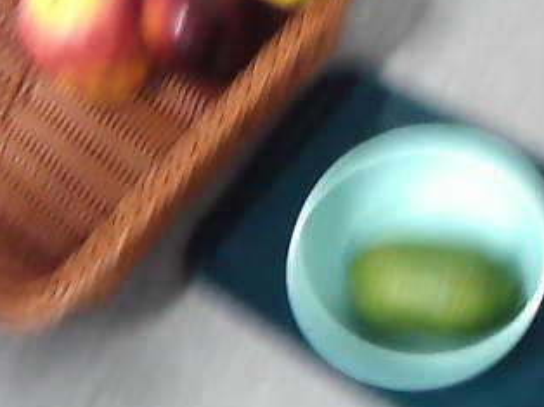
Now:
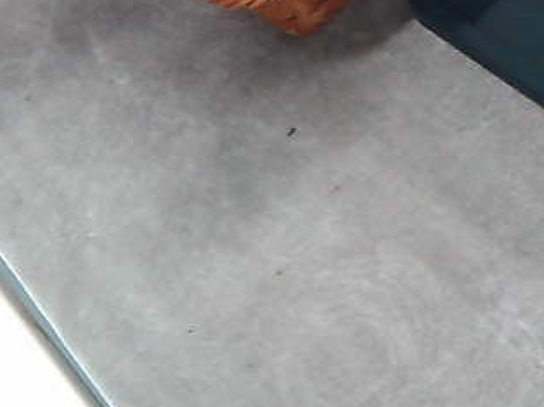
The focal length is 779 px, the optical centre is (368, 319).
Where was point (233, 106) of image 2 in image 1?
[31, 384]
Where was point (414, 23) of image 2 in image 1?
[196, 287]
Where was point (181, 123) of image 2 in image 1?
out of view
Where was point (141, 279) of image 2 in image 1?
out of view
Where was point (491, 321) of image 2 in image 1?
out of view
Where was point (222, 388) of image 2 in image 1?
out of view
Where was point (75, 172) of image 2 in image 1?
out of view
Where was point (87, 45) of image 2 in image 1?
out of view
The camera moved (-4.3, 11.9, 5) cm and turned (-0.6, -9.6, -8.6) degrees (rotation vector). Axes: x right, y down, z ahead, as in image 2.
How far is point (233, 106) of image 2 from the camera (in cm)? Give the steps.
In image 1: (31, 384)
Lens distortion: small
Without the rotation = (31, 384) rotated by (0.6, 9.6, 8.6) degrees = (172, 334)
Disparity in y = 334 - 106 = 228 px
Pixels from centre = 334 - 319 = 15 px
Depth = (focal length * move down - pixels from centre * move ahead) / disparity = (779 * 11.9 - 15 * 5) / 228 = (9270.1 - 75) / 228 = 9195.1 / 228 = 40.3 cm
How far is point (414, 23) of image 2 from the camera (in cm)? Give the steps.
In image 1: (196, 287)
Lens distortion: small
Without the rotation = (196, 287) rotated by (0.6, 9.6, 8.6) degrees = (336, 264)
Disparity in y = 264 - 23 = 241 px
Pixels from centre = 264 - 319 = -55 px
Depth = (focal length * move down - pixels from centre * move ahead) / disparity = (779 * 11.9 - (-55) * 5) / 241 = (9270.1 - (-275)) / 241 = 9545.1 / 241 = 39.6 cm
